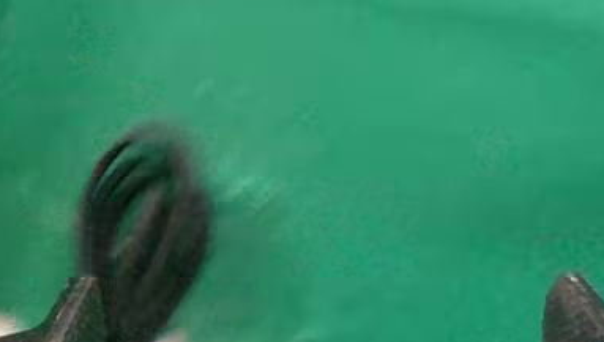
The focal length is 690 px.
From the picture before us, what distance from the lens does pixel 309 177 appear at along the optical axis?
28.2 cm

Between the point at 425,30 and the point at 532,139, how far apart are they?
0.059 metres

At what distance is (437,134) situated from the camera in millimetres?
275

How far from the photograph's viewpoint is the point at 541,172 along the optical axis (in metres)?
0.269

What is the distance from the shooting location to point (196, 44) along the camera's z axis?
291 mm

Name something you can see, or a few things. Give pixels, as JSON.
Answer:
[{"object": "power cord", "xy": [141, 213]}]

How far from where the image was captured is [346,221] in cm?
27.8

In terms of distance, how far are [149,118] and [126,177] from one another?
0.026m

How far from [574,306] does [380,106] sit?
0.152m

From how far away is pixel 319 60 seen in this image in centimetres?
28.2

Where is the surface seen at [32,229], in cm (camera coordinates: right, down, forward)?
(-12.0, 2.6, 30.0)

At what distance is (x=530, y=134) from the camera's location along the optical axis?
0.885ft

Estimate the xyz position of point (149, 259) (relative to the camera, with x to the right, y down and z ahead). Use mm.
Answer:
(-65, 38, 289)

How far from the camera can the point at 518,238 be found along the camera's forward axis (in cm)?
26.8

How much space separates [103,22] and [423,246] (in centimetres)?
16.4
